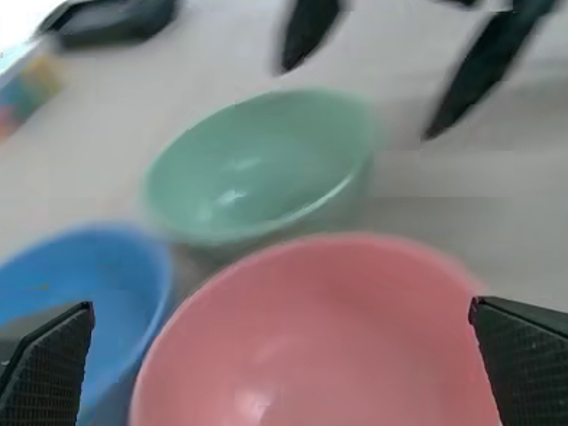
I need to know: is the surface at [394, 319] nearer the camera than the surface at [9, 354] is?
No
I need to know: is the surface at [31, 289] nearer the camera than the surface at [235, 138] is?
Yes
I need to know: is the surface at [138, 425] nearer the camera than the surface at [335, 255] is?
Yes
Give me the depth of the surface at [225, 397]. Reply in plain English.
The surface at [225, 397] lies at roughly 24.2 cm from the camera.
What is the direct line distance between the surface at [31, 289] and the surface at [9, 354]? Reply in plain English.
The distance separating the surface at [31, 289] and the surface at [9, 354] is roughly 26.4 cm.
